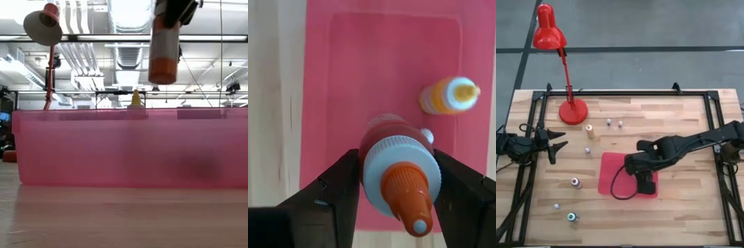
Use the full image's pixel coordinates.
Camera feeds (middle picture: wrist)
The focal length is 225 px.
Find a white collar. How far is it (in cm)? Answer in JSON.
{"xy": [378, 169], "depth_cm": 8.0}
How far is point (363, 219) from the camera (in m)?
0.291
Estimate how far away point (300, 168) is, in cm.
28.6
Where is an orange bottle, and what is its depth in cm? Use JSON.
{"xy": [449, 96], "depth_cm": 18.8}
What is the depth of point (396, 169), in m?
0.078
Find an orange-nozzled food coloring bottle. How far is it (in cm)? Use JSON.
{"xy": [400, 172], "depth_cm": 7.6}
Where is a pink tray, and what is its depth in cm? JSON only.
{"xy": [363, 69], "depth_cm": 28.2}
